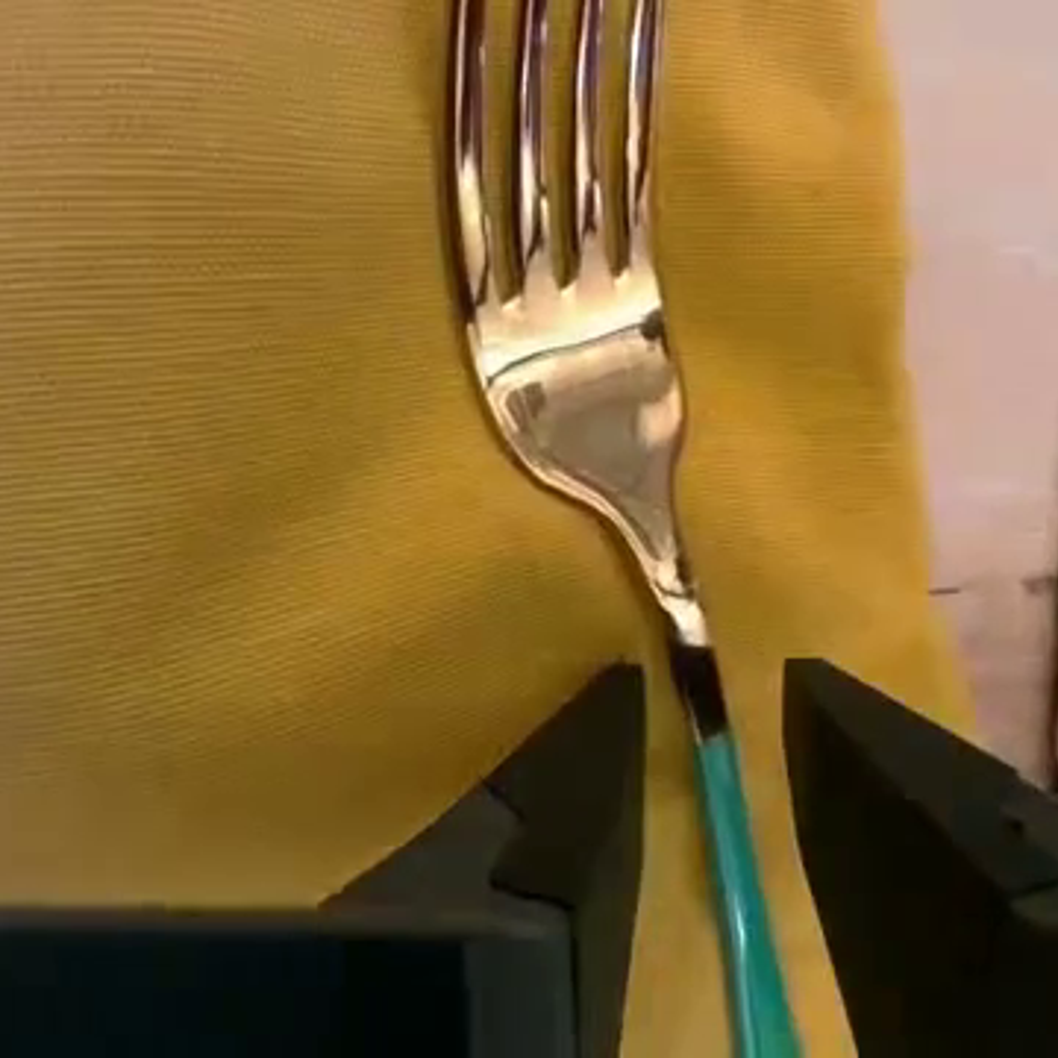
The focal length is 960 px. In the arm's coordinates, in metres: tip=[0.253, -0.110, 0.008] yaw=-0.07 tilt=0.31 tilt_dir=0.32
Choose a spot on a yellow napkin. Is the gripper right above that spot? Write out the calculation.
Yellow napkin: pixel (69, 442)
Spot straight below the gripper: (705, 692)
Error right in the image ≈ -0.065 m
Error up in the image ≈ 0.033 m
Image right, in the arm's axes = (cos(yaw), sin(yaw)) = (cos(-0.07), sin(-0.07)) = (0.998, -0.070)
Image up, in the arm's axes = (-sin(yaw), cos(yaw)) = (0.070, 0.998)
Move = error right × image right + error up × image up = -0.065 × (0.998, -0.070) + 0.033 × (0.070, 0.998) = (-0.063, 0.037) m
Goal = tip + move = (0.253, -0.110) + (-0.063, 0.037) = (0.190, -0.073) m
Distance to move = √((-0.063)² + 0.037²) = 0.073 m
Lined up (within 0.02 m)? 0.073 ≥ 0.02, so no
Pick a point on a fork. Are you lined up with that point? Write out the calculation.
Fork: pixel (577, 383)
Spot straight below the gripper: (705, 692)
Error right in the image ≈ -0.015 m
Error up in the image ≈ 0.036 m
Image right, in the arm's axes = (cos(yaw), sin(yaw)) = (cos(-0.07), sin(-0.07)) = (0.998, -0.070)
Image up, in the arm's axes = (-sin(yaw), cos(yaw)) = (0.070, 0.998)
Move = error right × image right + error up × image up = -0.015 × (0.998, -0.070) + 0.036 × (0.070, 0.998) = (-0.012, 0.037) m
Goal = tip + move = (0.253, -0.110) + (-0.012, 0.037) = (0.241, -0.073) m
Distance to move = √((-0.012)² + 0.037²) = 0.039 m
Lined up (within 0.02 m)? 0.039 ≥ 0.02, so no
